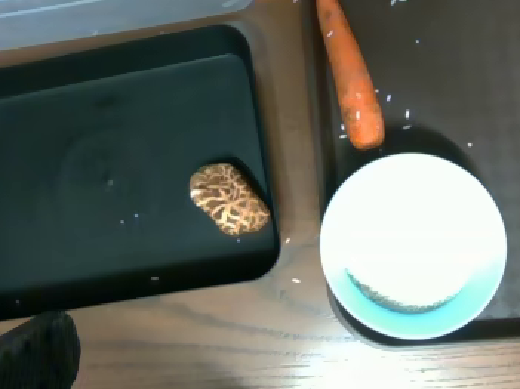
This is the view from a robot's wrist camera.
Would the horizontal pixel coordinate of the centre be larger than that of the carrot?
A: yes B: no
B: no
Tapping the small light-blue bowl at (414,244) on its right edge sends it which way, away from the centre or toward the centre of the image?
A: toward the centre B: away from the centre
A: toward the centre
